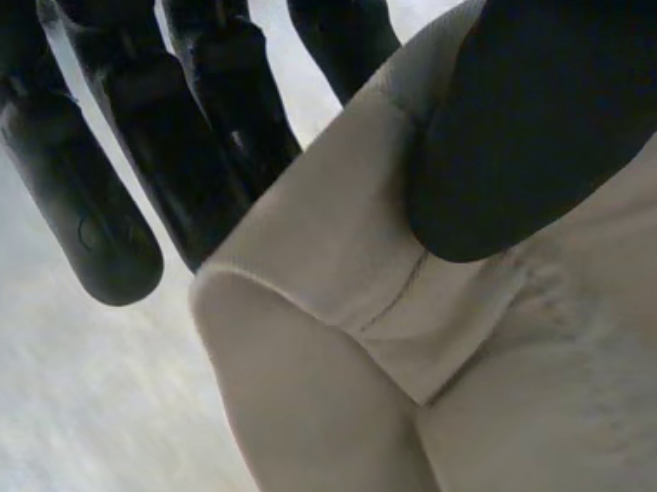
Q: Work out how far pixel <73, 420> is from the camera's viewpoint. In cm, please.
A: 75.9
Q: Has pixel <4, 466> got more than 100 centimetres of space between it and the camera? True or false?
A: false
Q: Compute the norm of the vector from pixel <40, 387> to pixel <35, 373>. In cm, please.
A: 2.5
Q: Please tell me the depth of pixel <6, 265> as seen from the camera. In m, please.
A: 0.954
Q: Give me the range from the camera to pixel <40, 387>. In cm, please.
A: 80.4
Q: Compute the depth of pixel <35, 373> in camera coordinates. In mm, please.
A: 820
